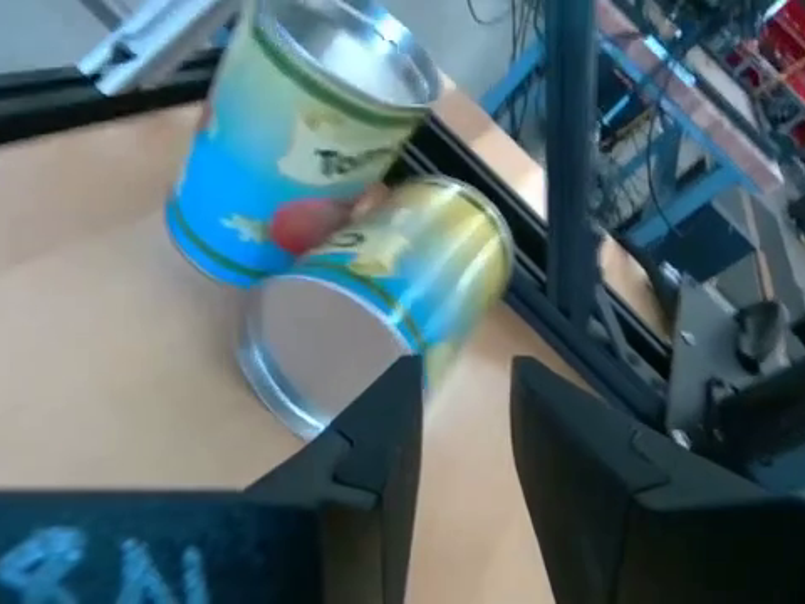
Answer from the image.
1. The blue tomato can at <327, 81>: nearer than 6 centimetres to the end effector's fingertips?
nope
